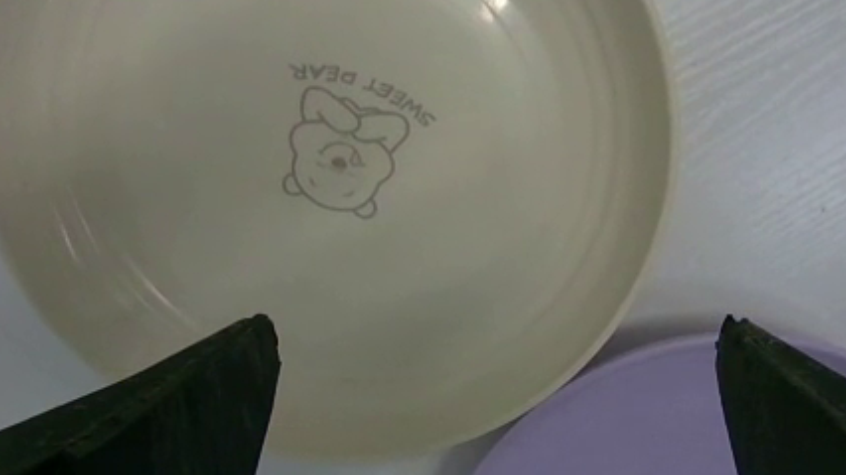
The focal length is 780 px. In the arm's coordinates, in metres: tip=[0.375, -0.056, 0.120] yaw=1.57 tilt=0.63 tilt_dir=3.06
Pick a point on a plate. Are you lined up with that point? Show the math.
Plate: at (320, 66)
Going straight down, the gripper lands at: (488, 219)
Offset right in the picture: about -0.049 m
Offset up in the picture: about 0.050 m
Picture right, in the arm's axes = (cos(yaw), sin(yaw)) = (cos(1.57), sin(1.57)) = (0.001, 1.000)
Picture up, in the arm's axes = (-sin(yaw), cos(yaw)) = (-1.000, 0.001)
Move = offset right * picture right + offset up * picture up = -0.049 * (0.001, 1.000) + 0.050 * (-1.000, 0.001) = (-0.050, -0.049) m
Target = tip + move = (0.375, -0.056) + (-0.050, -0.049) = (0.325, -0.105) m
Distance to move = sqrt((-0.050)^2 + (-0.049)^2) = 0.070 m
Lined up (within 0.02 m)? 0.070 >= 0.02, so no
